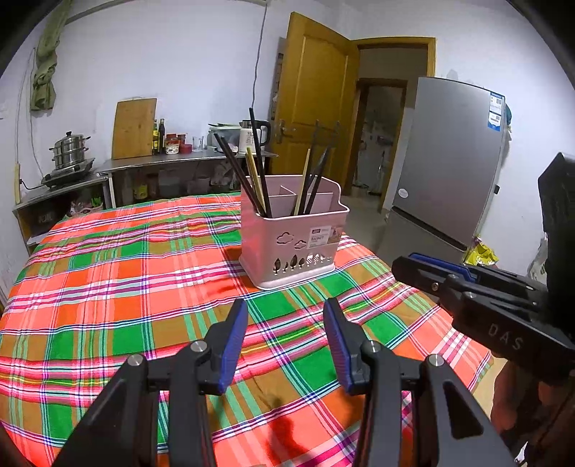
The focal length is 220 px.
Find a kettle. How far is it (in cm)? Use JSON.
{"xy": [246, 133], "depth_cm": 126.1}
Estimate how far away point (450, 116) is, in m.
0.67
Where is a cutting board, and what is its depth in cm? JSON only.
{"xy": [132, 137], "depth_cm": 111.9}
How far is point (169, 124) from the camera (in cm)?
127.5
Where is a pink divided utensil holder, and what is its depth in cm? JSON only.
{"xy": [286, 250], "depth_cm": 29.5}
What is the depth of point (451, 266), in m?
0.12
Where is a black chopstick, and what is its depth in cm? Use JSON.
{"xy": [258, 205], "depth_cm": 26.0}
